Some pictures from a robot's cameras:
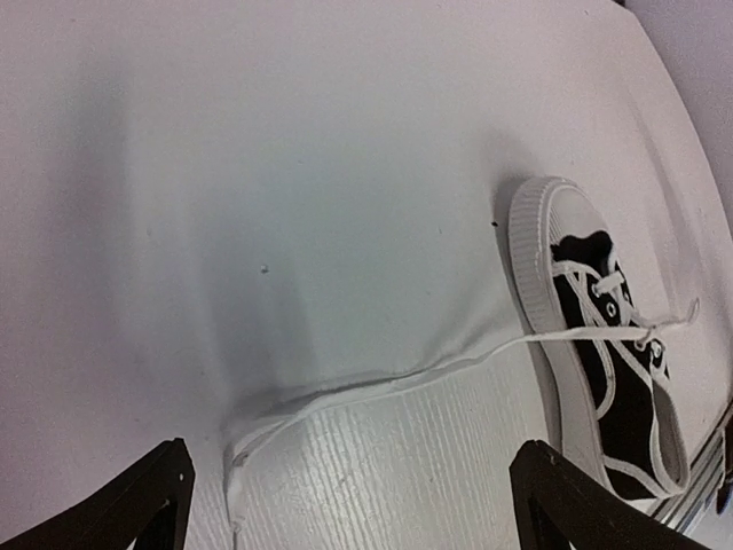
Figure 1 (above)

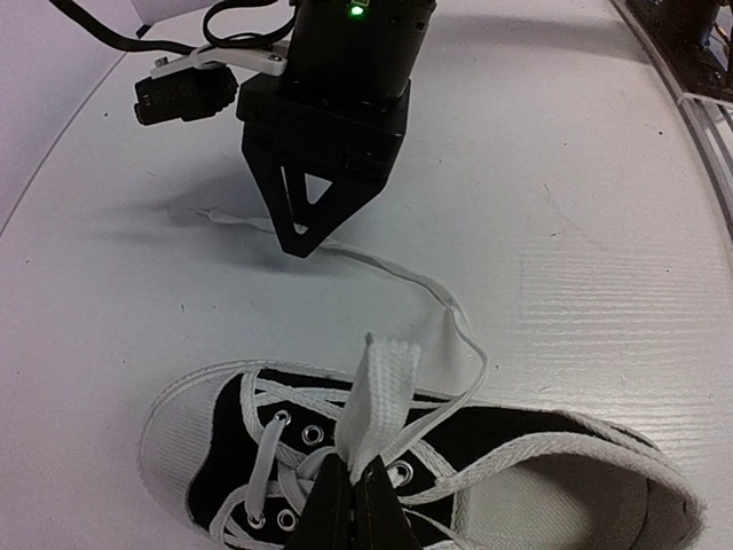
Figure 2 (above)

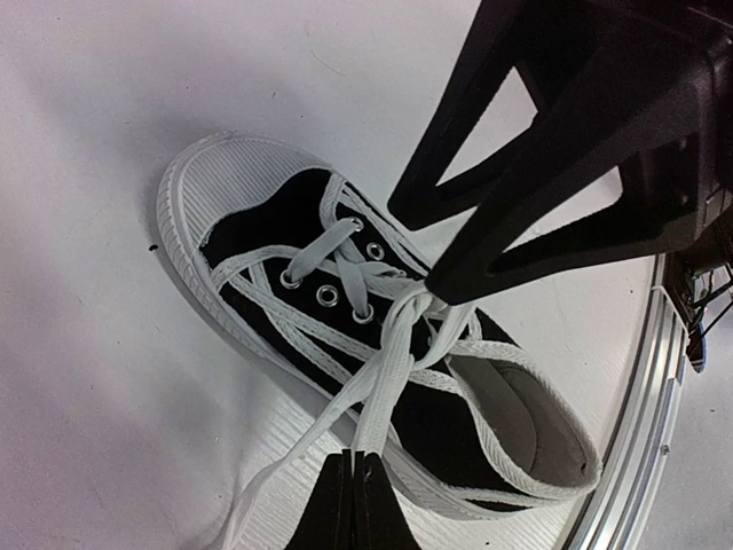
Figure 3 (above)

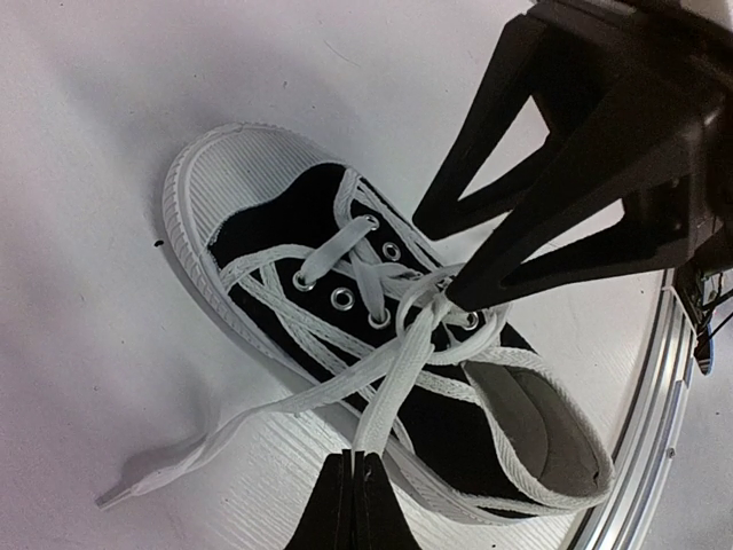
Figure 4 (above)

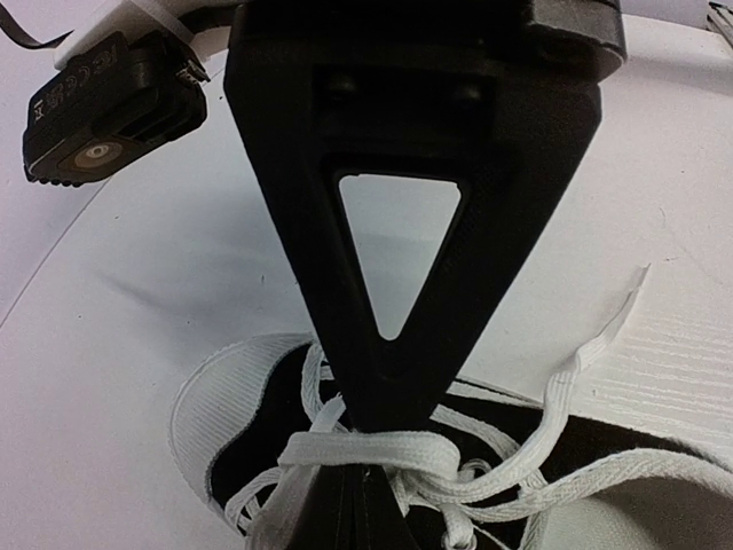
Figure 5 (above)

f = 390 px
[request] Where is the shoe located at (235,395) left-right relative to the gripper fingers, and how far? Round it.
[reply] 0.05 metres to the left.
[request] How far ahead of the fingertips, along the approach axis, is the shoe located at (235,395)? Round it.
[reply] Around 0.05 metres forward.
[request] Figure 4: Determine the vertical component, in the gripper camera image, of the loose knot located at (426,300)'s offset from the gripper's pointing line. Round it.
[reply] The loose knot located at (426,300) is 0.02 metres up.
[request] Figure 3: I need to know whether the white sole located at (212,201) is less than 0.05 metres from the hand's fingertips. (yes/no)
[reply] No
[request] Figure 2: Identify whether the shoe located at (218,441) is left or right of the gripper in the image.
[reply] Looks like left.
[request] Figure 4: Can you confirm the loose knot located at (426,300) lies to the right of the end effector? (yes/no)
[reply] Yes
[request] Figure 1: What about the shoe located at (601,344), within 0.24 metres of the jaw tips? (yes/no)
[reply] Yes
